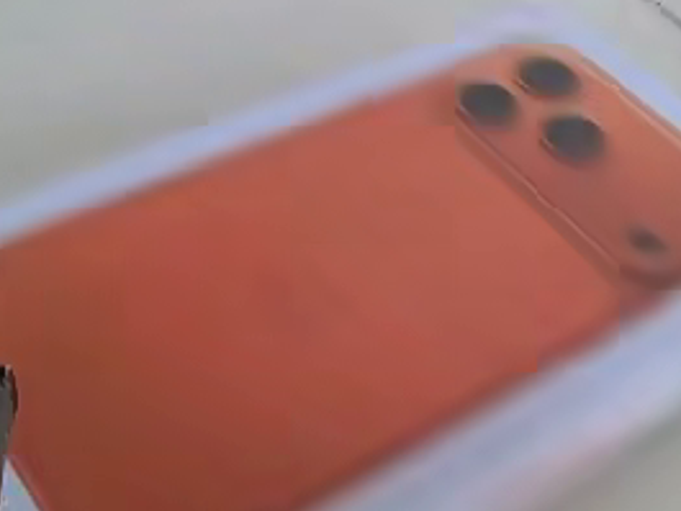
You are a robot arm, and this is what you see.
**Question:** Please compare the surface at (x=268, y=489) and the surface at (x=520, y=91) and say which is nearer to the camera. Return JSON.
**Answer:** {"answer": "surface at (x=268, y=489)"}

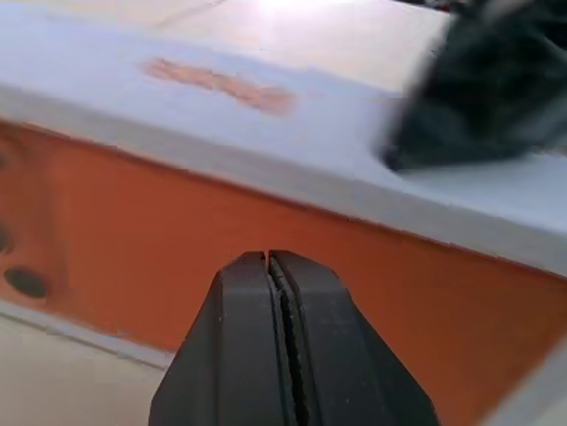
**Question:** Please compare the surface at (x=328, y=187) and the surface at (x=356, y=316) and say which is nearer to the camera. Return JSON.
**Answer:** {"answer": "surface at (x=356, y=316)"}

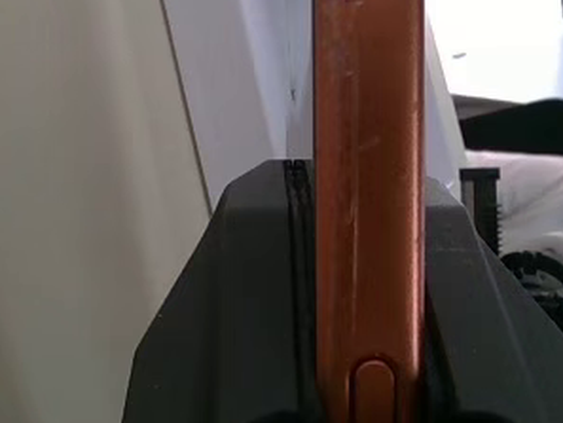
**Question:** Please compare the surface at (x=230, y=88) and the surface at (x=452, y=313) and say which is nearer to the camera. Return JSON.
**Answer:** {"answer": "surface at (x=452, y=313)"}

